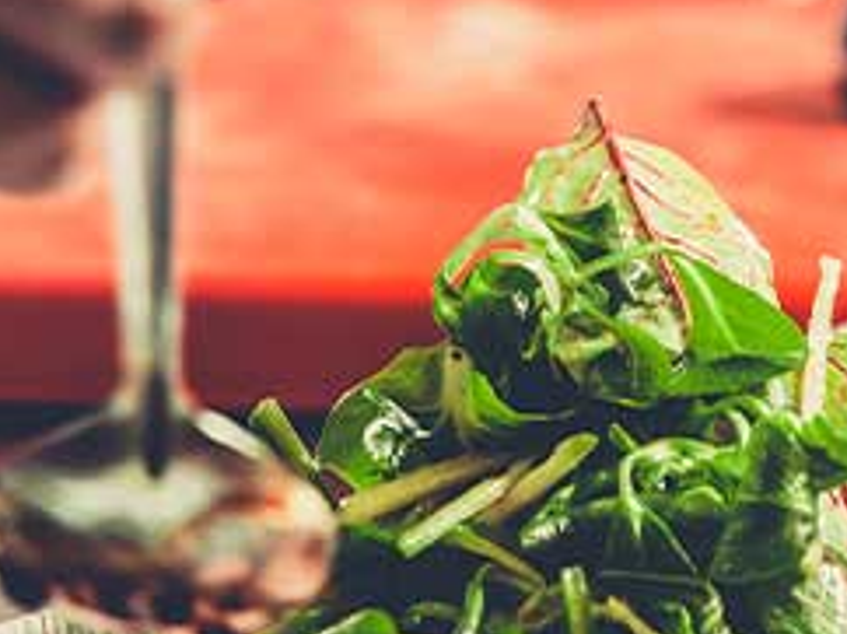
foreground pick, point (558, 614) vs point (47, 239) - point (558, 614)
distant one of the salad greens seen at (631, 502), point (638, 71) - point (638, 71)
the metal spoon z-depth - 663 mm
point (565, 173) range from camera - 818 mm
